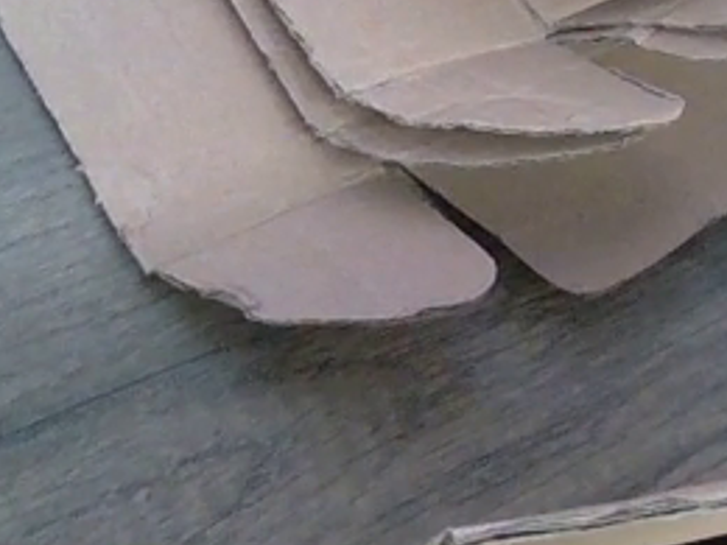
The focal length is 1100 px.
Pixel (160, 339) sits 9.0 inches from the camera.
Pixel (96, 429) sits 8.7 inches from the camera.
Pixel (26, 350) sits 8.9 inches from the camera.
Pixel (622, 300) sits 9.5 inches from the camera.
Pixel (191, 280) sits 8.8 inches from the camera.
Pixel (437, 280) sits 8.4 inches from the camera.
